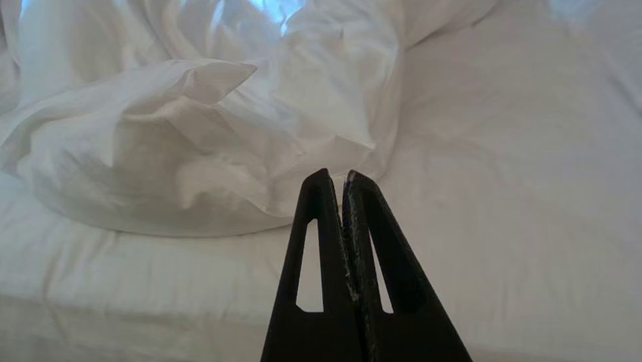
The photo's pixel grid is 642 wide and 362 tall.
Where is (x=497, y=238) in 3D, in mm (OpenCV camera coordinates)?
(187, 62, 456)

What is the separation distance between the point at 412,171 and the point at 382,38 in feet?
0.582

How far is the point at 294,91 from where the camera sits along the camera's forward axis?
56.5cm

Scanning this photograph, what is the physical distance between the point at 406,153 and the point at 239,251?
0.837 ft

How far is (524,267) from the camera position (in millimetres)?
429

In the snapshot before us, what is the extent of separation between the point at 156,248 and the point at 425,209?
0.304 meters

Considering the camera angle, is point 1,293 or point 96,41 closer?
point 1,293

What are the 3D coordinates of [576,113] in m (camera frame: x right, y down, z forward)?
(0.377, -0.099, 0.642)

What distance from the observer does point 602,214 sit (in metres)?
0.478

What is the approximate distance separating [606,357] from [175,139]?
421 mm

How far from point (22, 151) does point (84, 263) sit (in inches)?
6.89

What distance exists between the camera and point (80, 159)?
39.6cm

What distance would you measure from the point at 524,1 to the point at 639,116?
0.510m

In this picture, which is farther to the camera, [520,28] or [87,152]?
[520,28]

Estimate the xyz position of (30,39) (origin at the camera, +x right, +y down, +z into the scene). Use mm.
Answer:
(-411, -199, 599)

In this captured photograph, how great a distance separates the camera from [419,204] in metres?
0.494

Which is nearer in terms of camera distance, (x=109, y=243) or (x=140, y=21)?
(x=109, y=243)

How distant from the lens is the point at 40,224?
486 mm

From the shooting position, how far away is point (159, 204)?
385mm

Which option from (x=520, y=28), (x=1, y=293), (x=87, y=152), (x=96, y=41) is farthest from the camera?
(x=520, y=28)

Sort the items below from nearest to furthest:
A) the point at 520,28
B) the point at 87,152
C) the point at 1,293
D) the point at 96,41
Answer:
the point at 87,152
the point at 1,293
the point at 96,41
the point at 520,28

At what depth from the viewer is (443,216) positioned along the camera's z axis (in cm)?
48.1

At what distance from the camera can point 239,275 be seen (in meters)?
0.434
